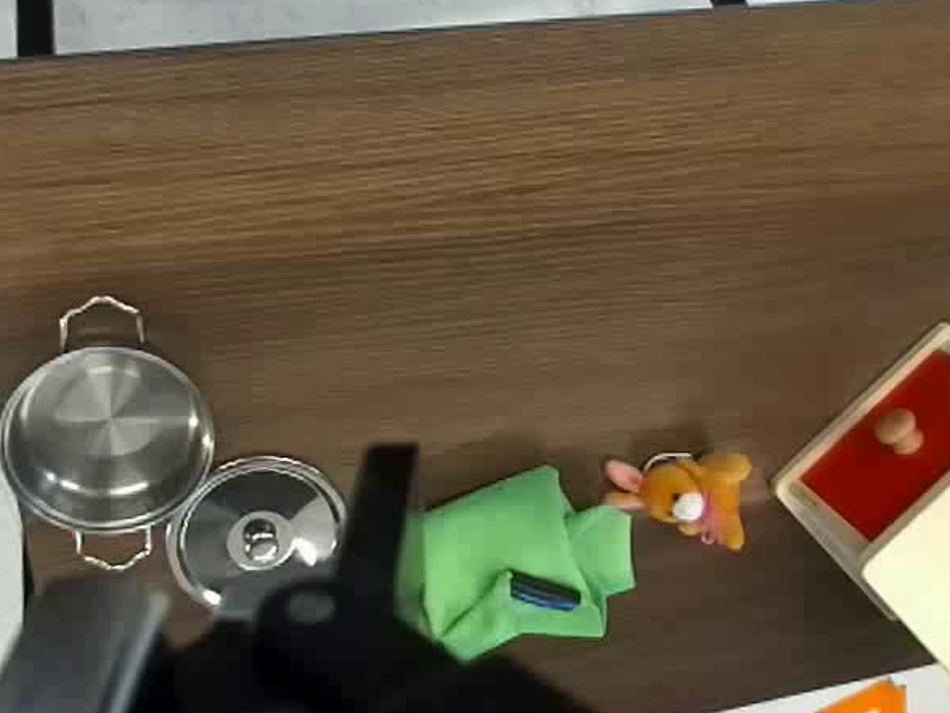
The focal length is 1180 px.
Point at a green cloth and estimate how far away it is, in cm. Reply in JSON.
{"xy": [507, 530], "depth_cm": 65.6}
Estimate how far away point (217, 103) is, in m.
0.57
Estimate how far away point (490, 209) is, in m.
0.62
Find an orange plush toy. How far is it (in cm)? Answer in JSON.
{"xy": [686, 490], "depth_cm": 67.8}
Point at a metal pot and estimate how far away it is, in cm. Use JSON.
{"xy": [101, 421], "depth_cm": 60.4}
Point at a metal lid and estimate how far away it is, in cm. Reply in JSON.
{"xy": [259, 522], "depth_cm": 64.2}
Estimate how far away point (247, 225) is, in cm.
59.3
